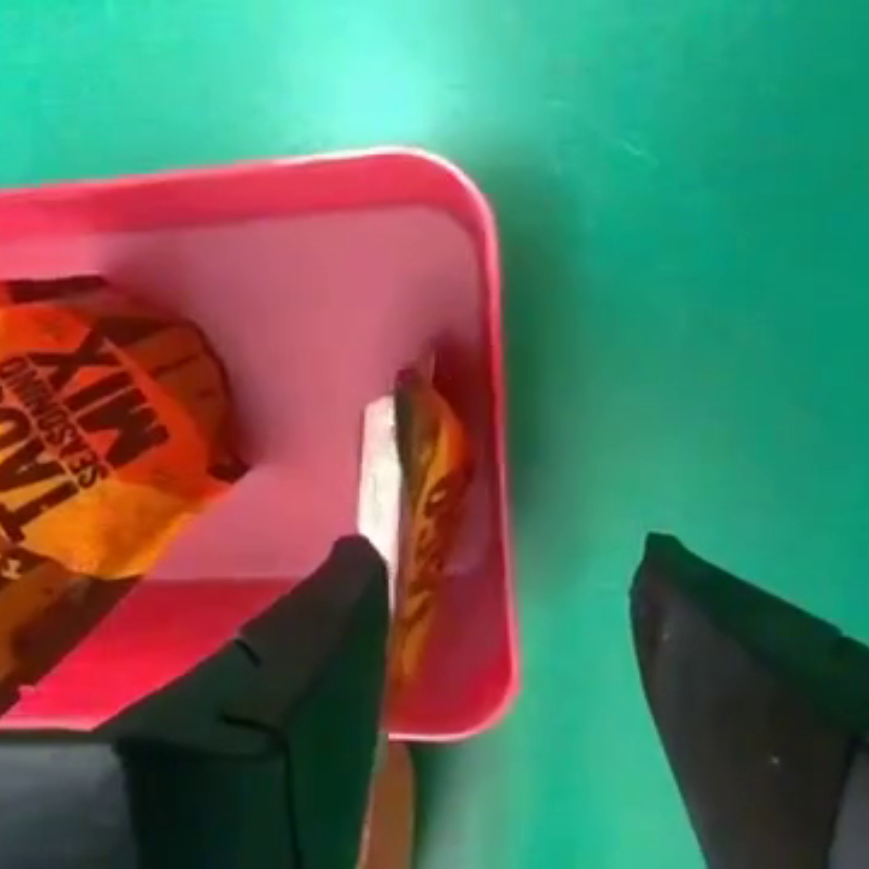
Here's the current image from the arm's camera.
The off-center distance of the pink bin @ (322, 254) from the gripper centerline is 0.04 metres left.
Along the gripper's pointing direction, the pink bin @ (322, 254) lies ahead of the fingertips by 0.12 metres.
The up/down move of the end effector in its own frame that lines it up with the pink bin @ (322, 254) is 0.03 metres up.
